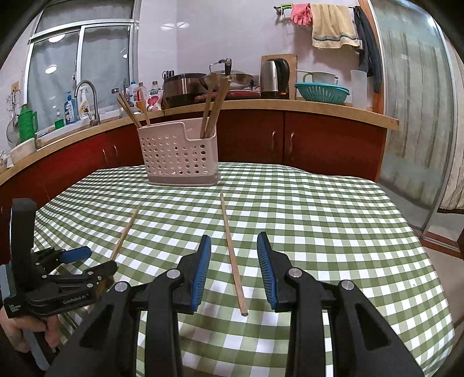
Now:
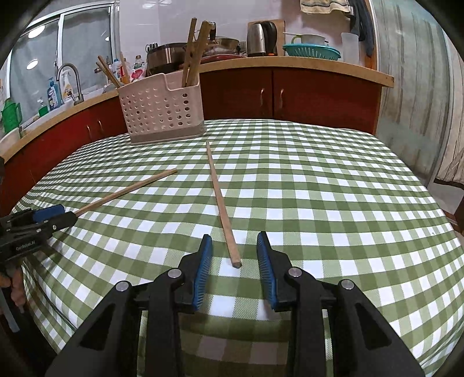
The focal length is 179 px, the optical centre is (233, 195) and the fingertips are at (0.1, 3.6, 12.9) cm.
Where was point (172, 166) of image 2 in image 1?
[190, 218]
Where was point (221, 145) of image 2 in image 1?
[234, 199]
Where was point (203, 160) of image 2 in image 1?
[218, 215]
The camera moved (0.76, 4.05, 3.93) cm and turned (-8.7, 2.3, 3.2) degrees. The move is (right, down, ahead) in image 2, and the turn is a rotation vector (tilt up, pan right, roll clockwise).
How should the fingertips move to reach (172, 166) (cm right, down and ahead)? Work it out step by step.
Same point in image 1: (190, 218)
Lens distortion: too large to triangulate
Depth ≈ 24.9 cm
Right of the camera ≈ -9.0 cm
Down from the camera ≈ -4.3 cm
Offset = (right, down, depth) - fingertips = (-9.0, -4.3, 24.9) - (0.1, 3.6, 12.9) = (-9.1, -7.9, 12.0) cm
Between the fingers? no
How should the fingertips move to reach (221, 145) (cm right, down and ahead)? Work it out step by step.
Same point in image 1: (234, 199)
Lens distortion: small
Without the rotation = (234, 199) rotated by (8.7, -2.3, -3.2) degrees = (226, 172)
Parallax in y = 172 - 145 = 27 px
Pixels from centre = 172 - 195 = -23 px
Depth = (focal length × move down - pixels from centre × move ahead) / parallax = (179 × 4.05 - (-23) × 3.93) / 27 = (724.95 - (-90.39)) / 27 = 815.34 / 27 = 30.2 cm
Right of the camera ≈ -2.2 cm
Down from the camera ≈ -8.7 cm
Offset = (right, down, depth) - fingertips = (-2.2, -8.7, 30.2) - (0.1, 3.6, 12.9) = (-2.3, -12.3, 17.3) cm
Between the fingers? no
